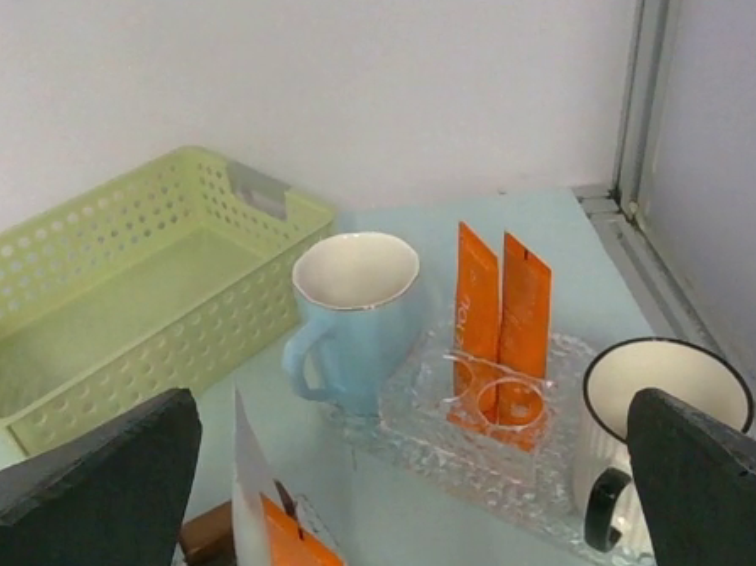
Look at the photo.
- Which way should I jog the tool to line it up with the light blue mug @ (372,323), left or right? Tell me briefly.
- I'd say left.
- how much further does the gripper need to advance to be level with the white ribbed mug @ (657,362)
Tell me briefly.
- Looks like 0.165 m.
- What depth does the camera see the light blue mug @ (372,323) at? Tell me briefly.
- 0.444 m or so.
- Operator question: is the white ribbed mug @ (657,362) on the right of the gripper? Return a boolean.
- True
